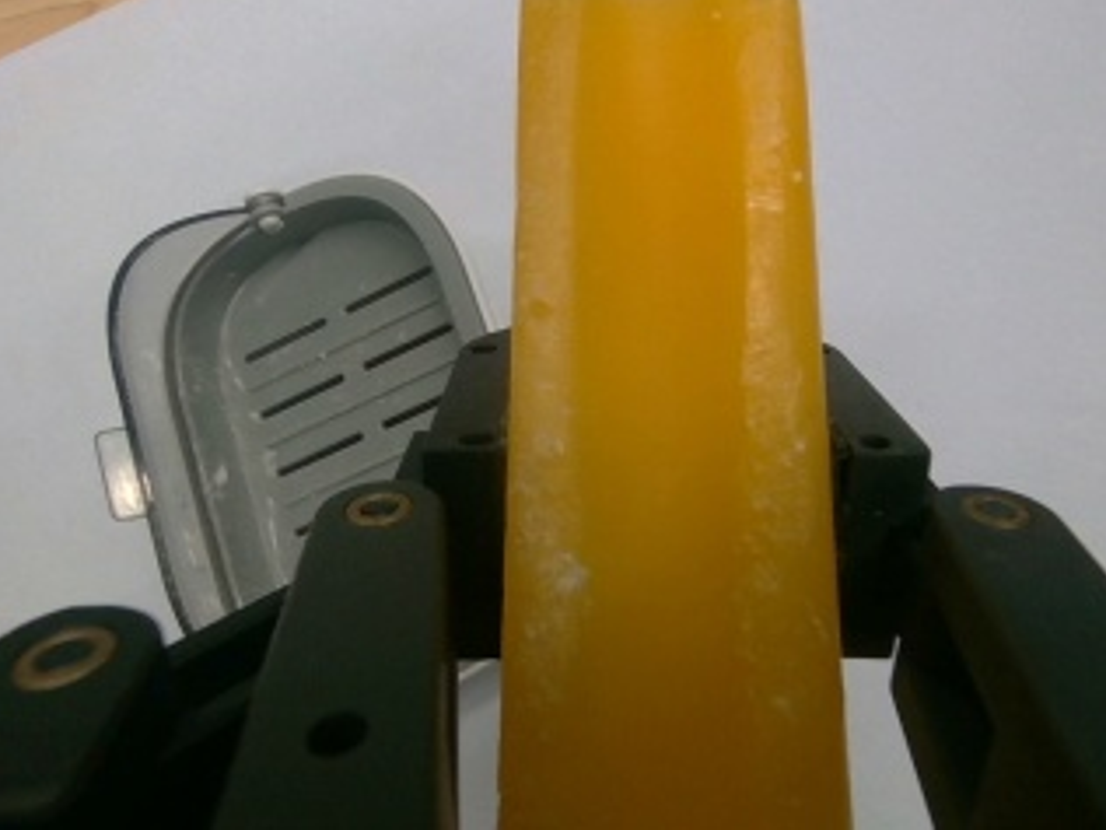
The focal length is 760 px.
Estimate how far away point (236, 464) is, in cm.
19.3
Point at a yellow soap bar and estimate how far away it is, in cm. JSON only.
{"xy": [670, 614], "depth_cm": 7.1}
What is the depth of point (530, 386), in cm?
7.7
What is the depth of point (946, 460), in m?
0.227
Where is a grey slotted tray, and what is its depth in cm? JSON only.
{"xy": [323, 313], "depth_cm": 19.7}
